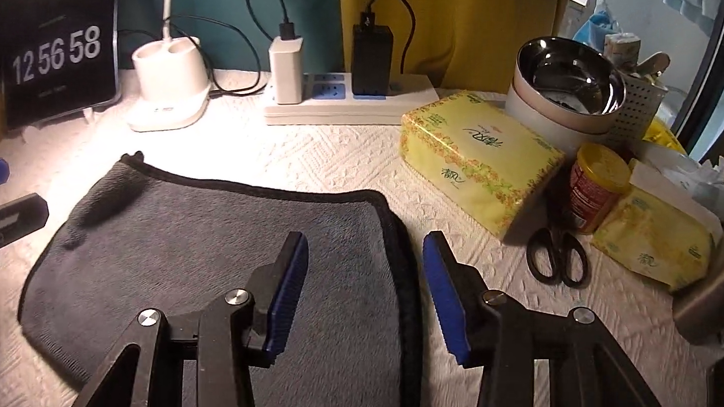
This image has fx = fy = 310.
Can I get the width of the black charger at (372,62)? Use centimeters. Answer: 3.8 centimeters
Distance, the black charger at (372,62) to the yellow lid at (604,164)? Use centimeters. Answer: 23.3 centimeters
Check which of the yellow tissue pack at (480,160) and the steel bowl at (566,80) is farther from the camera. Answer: the steel bowl
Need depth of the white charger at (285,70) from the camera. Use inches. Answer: 10.7 inches
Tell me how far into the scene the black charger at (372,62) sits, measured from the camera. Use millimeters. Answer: 292 millimeters
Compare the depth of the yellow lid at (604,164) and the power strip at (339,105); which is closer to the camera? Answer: the yellow lid
